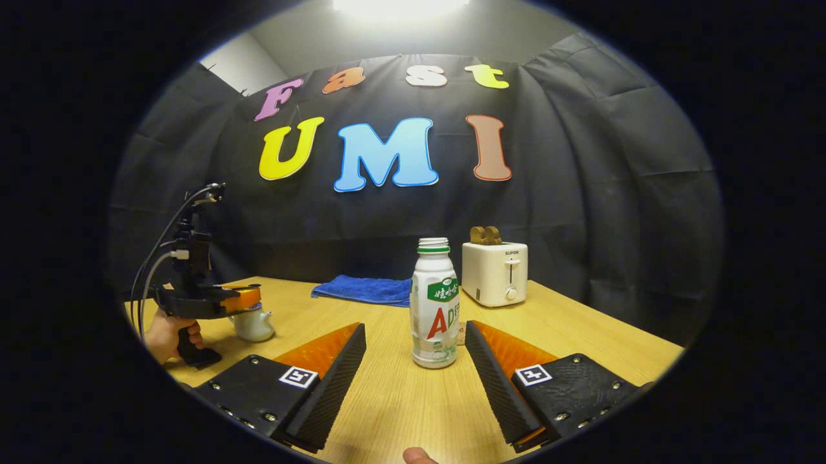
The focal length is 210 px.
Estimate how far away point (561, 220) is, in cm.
59.0
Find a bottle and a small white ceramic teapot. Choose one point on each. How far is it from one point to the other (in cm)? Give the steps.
Bottle: pixel (434, 287), depth: about 22.7 cm
Small white ceramic teapot: pixel (253, 327), depth: about 23.3 cm
Offset across the image: about 30.8 cm
Depth offset = 23.3 - 22.7 = 0.6 cm
Total distance = sqrt(offset across the image^2 + depth offset^2) = sqrt(30.8^2 + 0.6^2) = 30.8 cm
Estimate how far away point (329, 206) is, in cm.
63.4
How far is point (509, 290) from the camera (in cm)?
41.0
